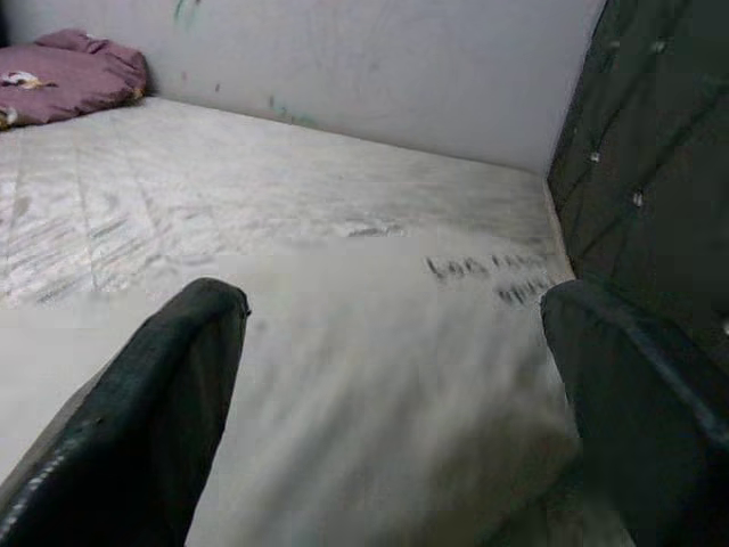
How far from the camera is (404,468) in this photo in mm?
242

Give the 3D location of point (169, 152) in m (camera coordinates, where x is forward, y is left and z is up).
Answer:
(1.023, 0.432, 0.258)

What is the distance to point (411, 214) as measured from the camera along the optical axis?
2.880 ft

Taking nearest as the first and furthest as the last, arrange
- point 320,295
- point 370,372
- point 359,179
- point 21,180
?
point 370,372 → point 320,295 → point 21,180 → point 359,179

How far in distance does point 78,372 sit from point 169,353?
0.23 meters

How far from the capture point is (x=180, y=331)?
72 mm

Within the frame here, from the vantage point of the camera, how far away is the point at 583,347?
0.09m

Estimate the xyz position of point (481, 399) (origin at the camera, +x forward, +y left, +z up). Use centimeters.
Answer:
(28.5, -7.2, -8.0)

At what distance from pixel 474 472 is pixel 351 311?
0.397 ft

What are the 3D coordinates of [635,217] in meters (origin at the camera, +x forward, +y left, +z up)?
(0.556, -0.325, 0.063)

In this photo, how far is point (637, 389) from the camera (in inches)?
2.76

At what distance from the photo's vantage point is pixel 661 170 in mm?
517

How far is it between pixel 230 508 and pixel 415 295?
18.5 centimetres

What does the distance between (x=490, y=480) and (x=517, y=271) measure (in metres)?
0.18

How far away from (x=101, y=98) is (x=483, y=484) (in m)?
1.37

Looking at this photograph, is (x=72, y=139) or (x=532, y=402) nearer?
(x=532, y=402)

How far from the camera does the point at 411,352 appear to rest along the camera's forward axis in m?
0.29

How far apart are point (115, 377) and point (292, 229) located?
0.72 meters

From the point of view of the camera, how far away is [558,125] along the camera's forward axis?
1153 millimetres

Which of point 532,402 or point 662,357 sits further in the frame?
point 532,402

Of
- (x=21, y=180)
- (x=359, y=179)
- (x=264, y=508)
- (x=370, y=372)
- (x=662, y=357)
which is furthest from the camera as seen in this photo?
(x=359, y=179)

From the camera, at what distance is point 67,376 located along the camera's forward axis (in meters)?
0.25

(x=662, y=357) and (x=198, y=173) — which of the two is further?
(x=198, y=173)
